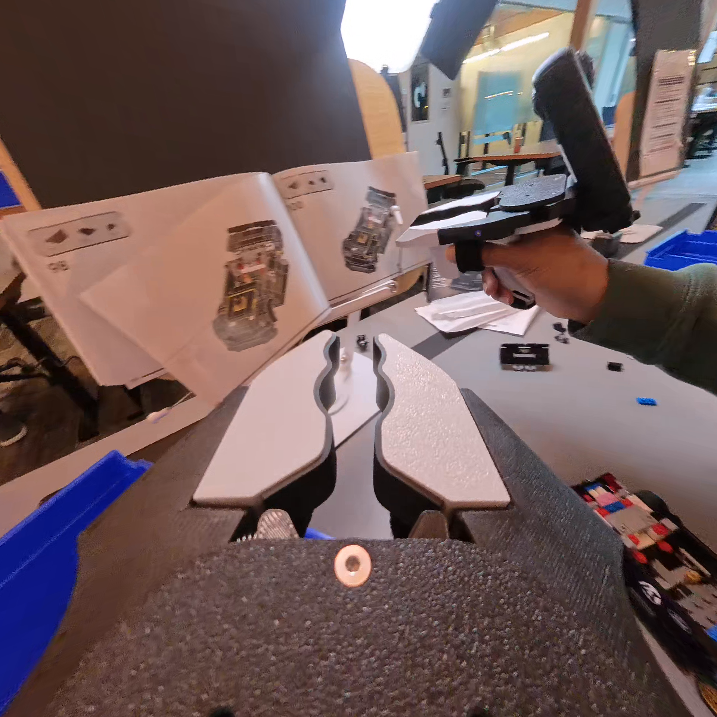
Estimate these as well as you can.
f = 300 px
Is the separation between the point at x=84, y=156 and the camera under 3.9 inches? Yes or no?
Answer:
no
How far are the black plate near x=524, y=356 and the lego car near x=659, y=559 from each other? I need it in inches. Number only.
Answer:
10
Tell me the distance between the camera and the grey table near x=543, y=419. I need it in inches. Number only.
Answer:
14
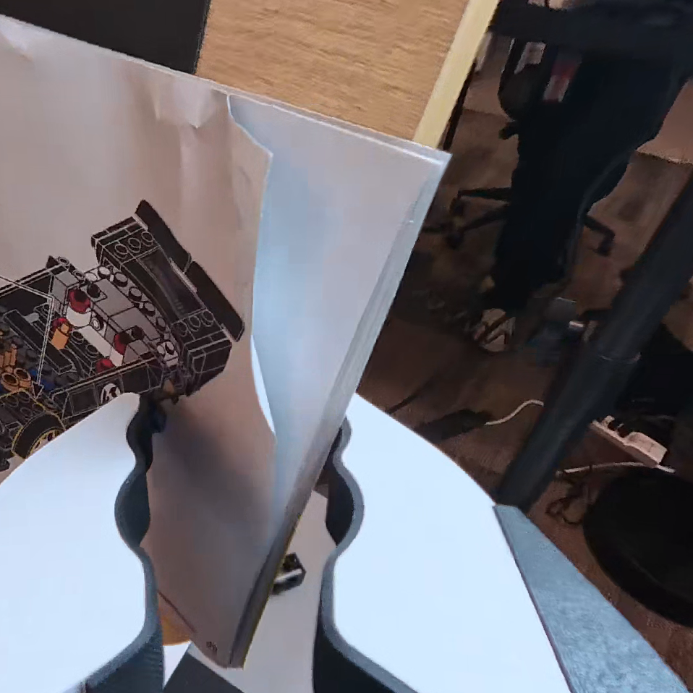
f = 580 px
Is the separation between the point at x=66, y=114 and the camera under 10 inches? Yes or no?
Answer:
yes
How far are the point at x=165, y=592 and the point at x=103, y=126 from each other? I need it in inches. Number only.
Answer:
4
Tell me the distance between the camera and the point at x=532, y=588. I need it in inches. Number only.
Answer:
3
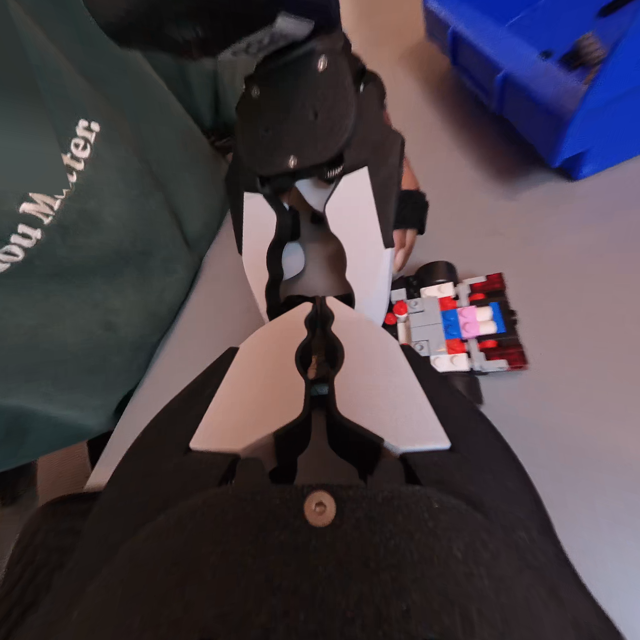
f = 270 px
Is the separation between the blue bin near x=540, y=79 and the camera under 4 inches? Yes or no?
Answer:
no
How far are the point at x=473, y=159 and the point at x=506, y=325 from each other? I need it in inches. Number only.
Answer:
6
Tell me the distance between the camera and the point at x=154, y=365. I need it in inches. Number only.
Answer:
11
